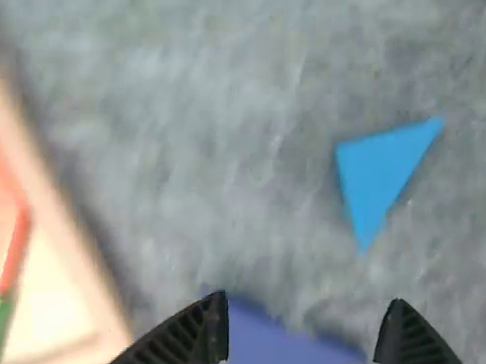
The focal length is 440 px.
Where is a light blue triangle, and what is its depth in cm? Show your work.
Location: (381, 172)
Opposite edges: (338, 145), (404, 186)
Size in pixels = sqrt((404 - 338)^2 + (186 - 145)^2) = 78 px
Real size: about 2.6 cm
Distance from the camera = focal length * real size / size in pixels = 440 * 2.6 / 78 = 14.7 cm
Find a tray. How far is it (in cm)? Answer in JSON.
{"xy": [60, 237], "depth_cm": 15.3}
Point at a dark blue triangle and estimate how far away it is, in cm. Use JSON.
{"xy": [278, 357], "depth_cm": 16.7}
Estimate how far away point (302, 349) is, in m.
0.167
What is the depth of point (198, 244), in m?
0.159
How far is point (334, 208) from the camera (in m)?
0.155
